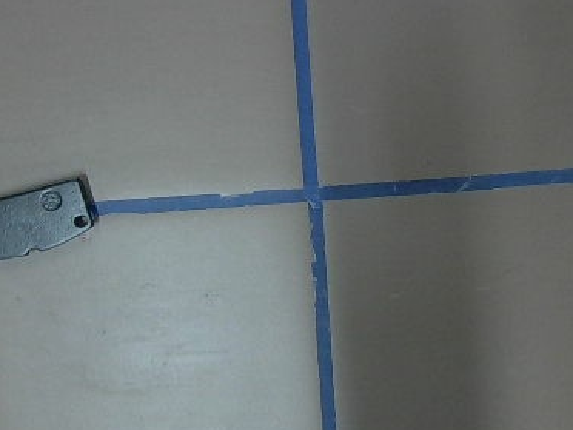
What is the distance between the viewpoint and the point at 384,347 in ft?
1.622

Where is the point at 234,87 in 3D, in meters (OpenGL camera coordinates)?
(-0.034, 0.086, -0.479)

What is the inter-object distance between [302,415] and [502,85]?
0.265m

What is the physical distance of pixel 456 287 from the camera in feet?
1.605

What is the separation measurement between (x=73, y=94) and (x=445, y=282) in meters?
0.283

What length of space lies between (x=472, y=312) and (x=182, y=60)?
26.1 cm

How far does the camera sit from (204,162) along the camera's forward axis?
48.5cm

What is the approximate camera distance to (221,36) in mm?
476

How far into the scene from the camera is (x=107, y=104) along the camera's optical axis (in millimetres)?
482

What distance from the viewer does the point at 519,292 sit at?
48.9cm

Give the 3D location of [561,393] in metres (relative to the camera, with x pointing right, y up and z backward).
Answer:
(0.193, -0.126, -0.495)

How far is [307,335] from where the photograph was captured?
49.5 centimetres

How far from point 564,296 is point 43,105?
14.88 inches

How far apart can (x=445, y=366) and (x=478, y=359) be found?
0.023 m

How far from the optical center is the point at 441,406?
0.498 meters

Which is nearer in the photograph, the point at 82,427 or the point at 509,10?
the point at 509,10

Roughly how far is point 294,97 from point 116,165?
129 mm

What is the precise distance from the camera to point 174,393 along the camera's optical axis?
19.71 inches

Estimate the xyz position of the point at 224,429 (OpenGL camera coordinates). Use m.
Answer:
(-0.044, -0.152, -0.502)
